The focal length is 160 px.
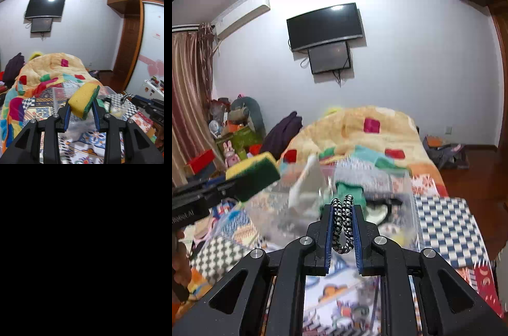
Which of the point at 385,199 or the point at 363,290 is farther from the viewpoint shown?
the point at 385,199

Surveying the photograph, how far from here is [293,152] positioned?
80.6 cm

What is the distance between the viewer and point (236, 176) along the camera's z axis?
15.4cm

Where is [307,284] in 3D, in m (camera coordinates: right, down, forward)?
(-0.046, 0.160, 0.173)

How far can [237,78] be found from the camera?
1502 mm

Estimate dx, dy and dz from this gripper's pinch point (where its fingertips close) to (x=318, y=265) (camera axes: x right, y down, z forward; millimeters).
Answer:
(-11, 5, -65)

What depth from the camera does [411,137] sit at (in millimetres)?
765

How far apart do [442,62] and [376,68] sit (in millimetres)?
727

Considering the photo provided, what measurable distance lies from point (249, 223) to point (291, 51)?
1726 millimetres

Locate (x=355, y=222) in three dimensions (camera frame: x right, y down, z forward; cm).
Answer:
(1.0, 3.4, 9.5)

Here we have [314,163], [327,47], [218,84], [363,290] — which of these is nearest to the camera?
[363,290]

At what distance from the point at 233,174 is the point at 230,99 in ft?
7.36

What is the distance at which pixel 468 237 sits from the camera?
0.20 meters

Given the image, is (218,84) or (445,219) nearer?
(445,219)

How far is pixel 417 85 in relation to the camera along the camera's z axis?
131.1cm

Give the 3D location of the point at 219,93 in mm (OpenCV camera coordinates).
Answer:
(-1712, -1078, 1616)

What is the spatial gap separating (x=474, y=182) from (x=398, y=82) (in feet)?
3.91

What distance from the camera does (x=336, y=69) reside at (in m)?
1.32

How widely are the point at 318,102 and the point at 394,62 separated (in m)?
0.89

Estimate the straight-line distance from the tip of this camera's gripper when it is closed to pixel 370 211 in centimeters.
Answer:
14.8

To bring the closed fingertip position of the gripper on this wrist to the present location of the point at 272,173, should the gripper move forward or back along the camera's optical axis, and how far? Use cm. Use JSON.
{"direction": "forward", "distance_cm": 4.9}

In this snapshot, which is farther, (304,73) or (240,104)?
(240,104)

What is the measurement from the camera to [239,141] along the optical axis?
1.45 m

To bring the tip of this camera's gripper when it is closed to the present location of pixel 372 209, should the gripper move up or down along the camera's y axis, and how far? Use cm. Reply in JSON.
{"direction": "down", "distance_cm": 3.2}

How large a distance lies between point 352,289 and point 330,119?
0.84 metres

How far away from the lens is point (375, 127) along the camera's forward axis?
79.5 centimetres

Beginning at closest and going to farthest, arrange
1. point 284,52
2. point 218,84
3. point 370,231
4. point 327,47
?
point 370,231, point 327,47, point 284,52, point 218,84
